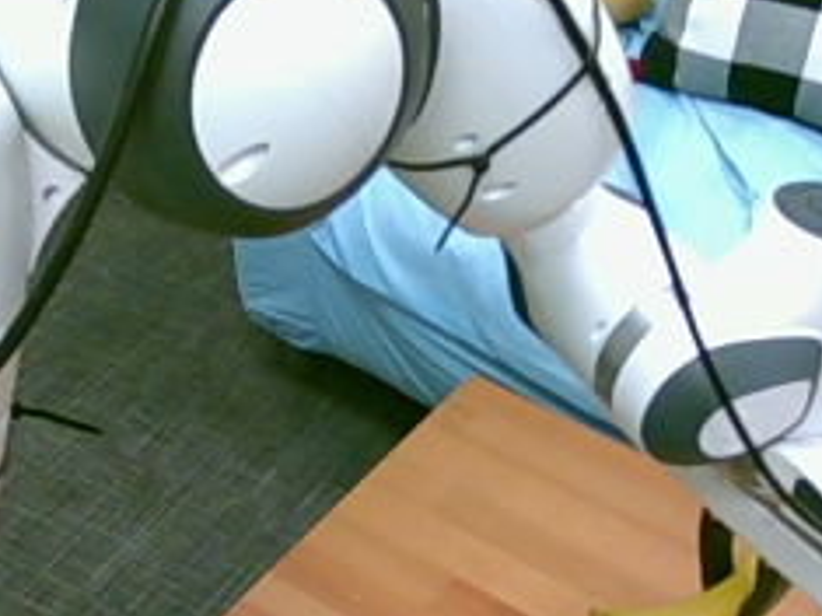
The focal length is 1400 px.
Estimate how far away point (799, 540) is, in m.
0.883
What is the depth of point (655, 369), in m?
0.743
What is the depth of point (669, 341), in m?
0.742
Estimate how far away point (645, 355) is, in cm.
74.8
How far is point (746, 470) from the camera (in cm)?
85.9
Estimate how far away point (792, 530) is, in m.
0.885
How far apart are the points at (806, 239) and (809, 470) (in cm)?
15.2
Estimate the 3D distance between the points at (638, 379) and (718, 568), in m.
0.279
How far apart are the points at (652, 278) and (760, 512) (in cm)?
21.0
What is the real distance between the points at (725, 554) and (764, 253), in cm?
29.0
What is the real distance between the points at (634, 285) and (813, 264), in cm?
9.5
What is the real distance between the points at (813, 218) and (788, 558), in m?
0.244
